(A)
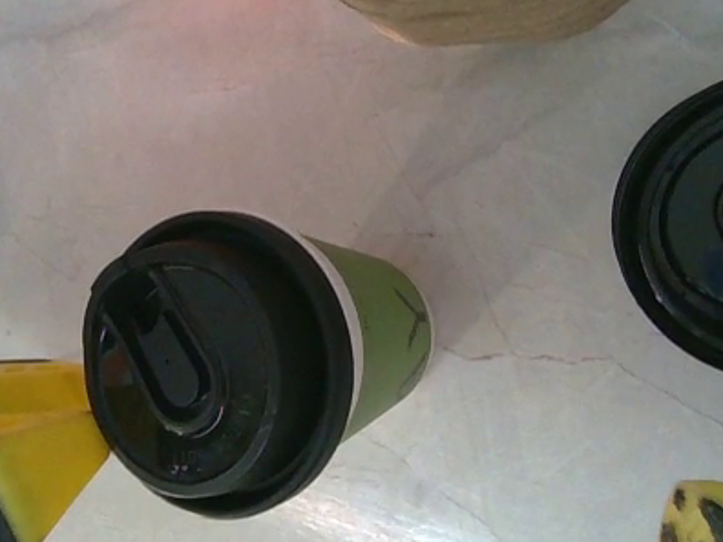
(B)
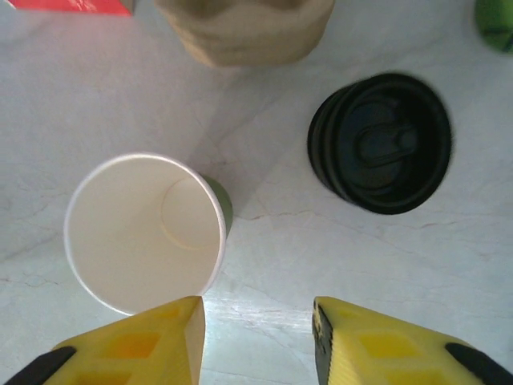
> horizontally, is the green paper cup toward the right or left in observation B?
Right
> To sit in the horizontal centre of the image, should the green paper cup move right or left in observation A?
Right
